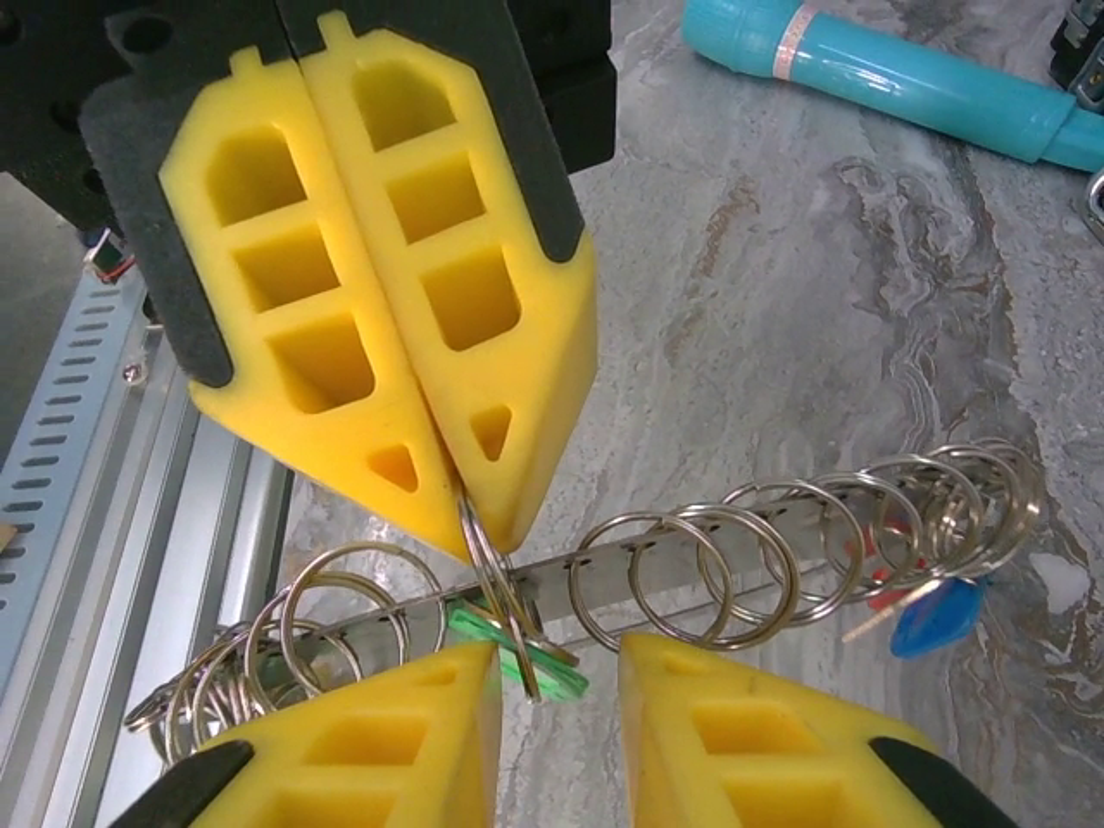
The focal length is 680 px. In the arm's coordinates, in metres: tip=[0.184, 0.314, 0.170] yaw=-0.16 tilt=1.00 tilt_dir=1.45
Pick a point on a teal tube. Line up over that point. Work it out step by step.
Teal tube: pixel (1022, 119)
Where the gripper would land: (589, 762)
Offset right in the picture: about 0.218 m
Offset up in the picture: about 0.266 m
Picture right, in the arm's axes = (cos(yaw), sin(yaw)) = (cos(-0.16), sin(-0.16)) = (0.987, -0.159)
Picture up, in the arm's axes = (-sin(yaw), cos(yaw)) = (0.159, 0.987)
Move = offset right * picture right + offset up * picture up = 0.218 * (0.987, -0.159) + 0.266 * (0.159, 0.987) = (0.257, 0.228) m
New position = tip + move = (0.184, 0.314) + (0.257, 0.228) = (0.441, 0.542) m
Length of the move = sqrt(0.257^2 + 0.228^2) = 0.344 m
Lined up before the move (within 0.02 m)? 0.344 >= 0.02, so no
